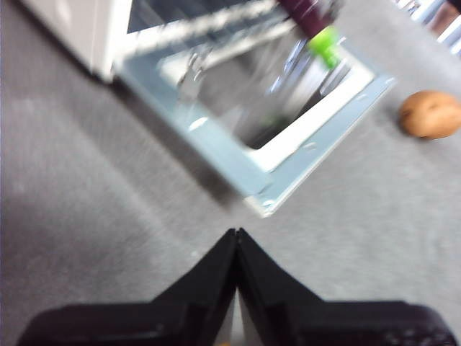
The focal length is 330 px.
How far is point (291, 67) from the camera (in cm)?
41.0
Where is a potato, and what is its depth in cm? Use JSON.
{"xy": [429, 113], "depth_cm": 40.7}
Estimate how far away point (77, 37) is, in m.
0.239
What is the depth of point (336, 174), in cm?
34.4
